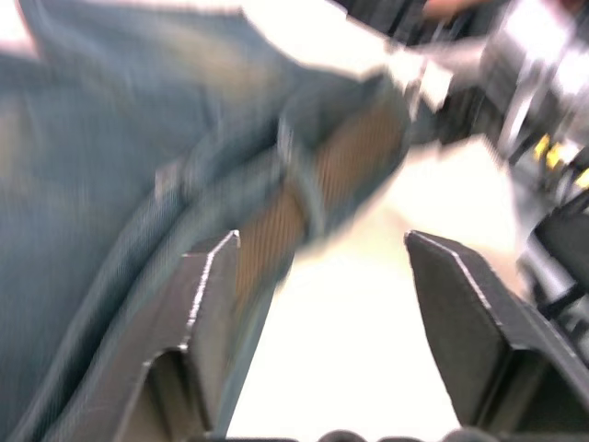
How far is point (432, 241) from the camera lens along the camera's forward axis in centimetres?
8.9

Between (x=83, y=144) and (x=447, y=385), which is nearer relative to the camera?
(x=447, y=385)

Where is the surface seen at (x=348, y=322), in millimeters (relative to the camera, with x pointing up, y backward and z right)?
(-71, -252, 37)

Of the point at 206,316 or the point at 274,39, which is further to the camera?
the point at 274,39

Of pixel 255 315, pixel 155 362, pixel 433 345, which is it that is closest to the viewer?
pixel 155 362

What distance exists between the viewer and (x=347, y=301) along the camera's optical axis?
26.4cm

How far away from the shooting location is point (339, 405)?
21.2 centimetres

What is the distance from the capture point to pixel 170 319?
64 mm

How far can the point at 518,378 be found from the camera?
0.06 meters

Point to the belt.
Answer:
(275,230)

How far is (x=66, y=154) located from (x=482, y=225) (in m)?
0.38

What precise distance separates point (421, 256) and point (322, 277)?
0.585 feet

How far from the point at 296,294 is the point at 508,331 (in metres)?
0.20

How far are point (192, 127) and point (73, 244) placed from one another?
0.14 meters

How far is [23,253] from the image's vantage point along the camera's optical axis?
206 mm

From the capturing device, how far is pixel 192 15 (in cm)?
47.4

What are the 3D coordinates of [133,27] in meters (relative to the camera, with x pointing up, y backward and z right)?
(0.214, -0.402, -0.178)

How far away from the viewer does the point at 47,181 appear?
241mm
